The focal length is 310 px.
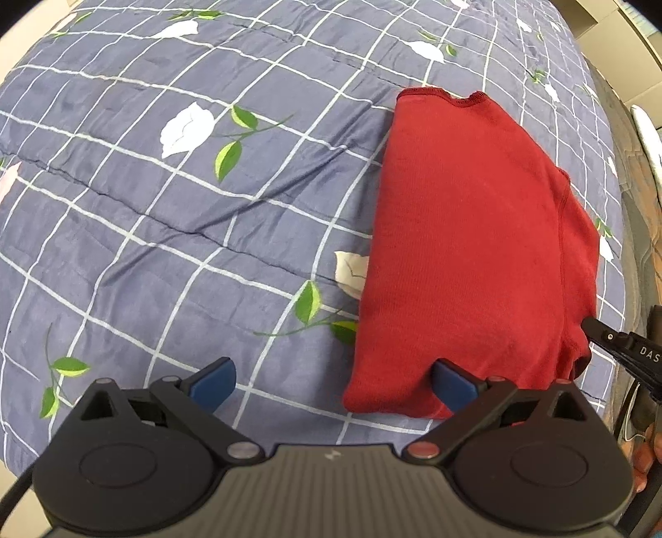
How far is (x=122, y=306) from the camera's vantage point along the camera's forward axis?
17.7 centimetres

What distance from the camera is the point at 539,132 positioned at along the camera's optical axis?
294 mm

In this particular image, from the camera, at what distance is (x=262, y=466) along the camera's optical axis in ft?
0.180

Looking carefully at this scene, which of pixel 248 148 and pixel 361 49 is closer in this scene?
pixel 248 148

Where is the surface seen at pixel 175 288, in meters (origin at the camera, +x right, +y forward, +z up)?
(-0.107, 0.188, 0.000)

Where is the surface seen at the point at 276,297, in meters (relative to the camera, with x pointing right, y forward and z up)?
(-0.038, 0.204, -0.006)

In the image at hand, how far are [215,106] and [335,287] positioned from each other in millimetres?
177

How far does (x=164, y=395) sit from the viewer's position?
7.9 centimetres

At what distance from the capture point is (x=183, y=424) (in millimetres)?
68

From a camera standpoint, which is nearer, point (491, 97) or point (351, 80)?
point (351, 80)

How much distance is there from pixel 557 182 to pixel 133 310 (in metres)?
0.367

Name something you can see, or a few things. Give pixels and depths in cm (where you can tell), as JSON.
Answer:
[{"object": "red garment", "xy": [472, 248]}, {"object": "checked quilt", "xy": [166, 215], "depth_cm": 19.0}]

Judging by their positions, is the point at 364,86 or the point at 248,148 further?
the point at 364,86

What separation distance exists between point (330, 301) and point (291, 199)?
8.0 centimetres

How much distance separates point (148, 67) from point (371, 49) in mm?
229

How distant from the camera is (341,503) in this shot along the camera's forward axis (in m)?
0.046

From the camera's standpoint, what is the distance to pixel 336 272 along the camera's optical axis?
8.50 inches

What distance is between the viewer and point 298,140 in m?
0.219
